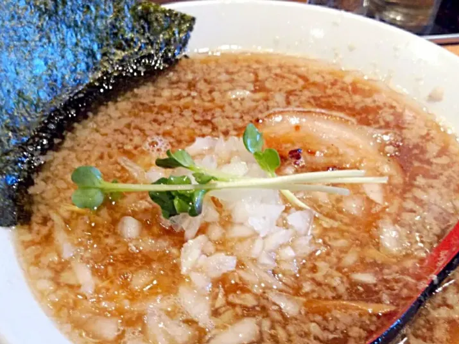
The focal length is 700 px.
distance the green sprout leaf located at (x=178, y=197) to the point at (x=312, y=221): 5.0 centimetres
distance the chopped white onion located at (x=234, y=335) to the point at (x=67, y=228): 7.1 centimetres
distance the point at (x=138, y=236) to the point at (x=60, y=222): 2.8 centimetres
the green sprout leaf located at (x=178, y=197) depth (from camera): 23.1 centimetres
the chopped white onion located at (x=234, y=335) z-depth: 21.9 centimetres
